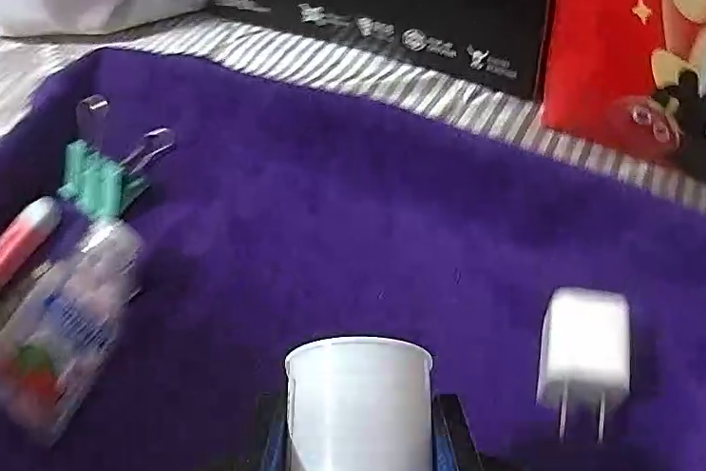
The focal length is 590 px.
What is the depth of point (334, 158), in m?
0.24
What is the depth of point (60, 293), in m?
0.19
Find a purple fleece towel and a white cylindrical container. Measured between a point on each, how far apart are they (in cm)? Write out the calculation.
Purple fleece towel: pixel (296, 212), depth ≈ 23.9 cm
White cylindrical container: pixel (359, 393), depth ≈ 10.6 cm
Difference in the image plane ≈ 5.1 cm
Depth difference = 23.9 - 10.6 = 13.3 cm
Total distance = √(difference in the image plane² + depth difference²) = √(5.1² + 13.3²) = 14.2 cm
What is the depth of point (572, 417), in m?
0.18
